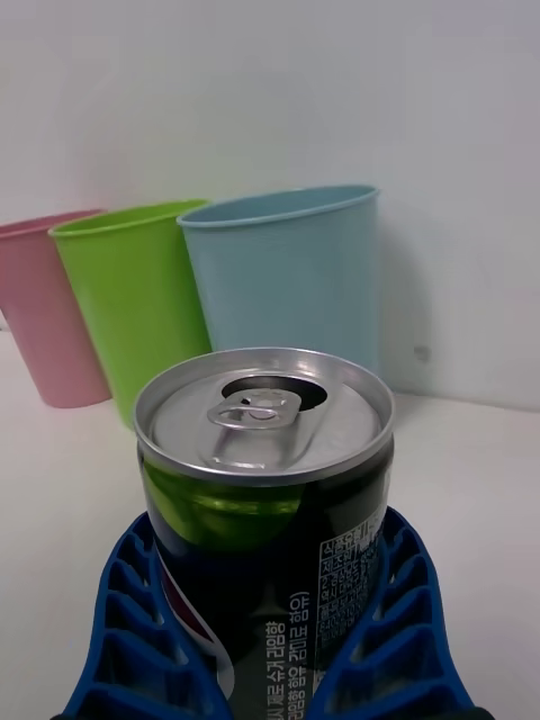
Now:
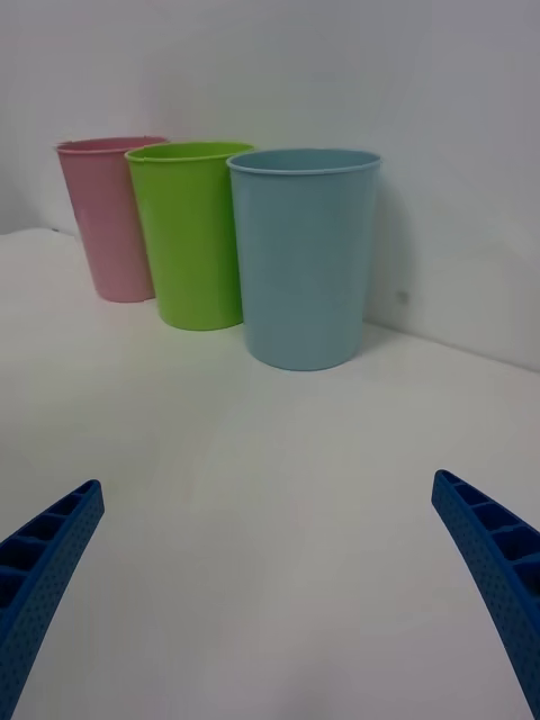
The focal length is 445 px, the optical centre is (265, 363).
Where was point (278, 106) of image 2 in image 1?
[231, 150]
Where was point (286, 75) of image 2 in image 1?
[235, 114]
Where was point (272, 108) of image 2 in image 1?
[224, 154]
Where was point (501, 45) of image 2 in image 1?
[503, 31]
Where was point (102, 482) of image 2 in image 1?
out of view
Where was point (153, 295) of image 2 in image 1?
[109, 395]
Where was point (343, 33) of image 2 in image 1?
[298, 53]
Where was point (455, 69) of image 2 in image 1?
[446, 70]
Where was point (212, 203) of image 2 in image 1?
[165, 274]
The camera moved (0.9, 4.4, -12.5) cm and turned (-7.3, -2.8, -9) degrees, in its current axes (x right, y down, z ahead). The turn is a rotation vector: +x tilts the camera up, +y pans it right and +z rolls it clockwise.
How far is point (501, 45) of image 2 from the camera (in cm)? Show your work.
Match in image 1: (503, 31)
Lens distortion: too large to triangulate
Depth by eye ≈ 40.0 cm
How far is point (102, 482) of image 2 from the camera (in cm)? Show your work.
Match in image 1: out of view, so can't triangulate
Depth by eye ≈ 38.2 cm
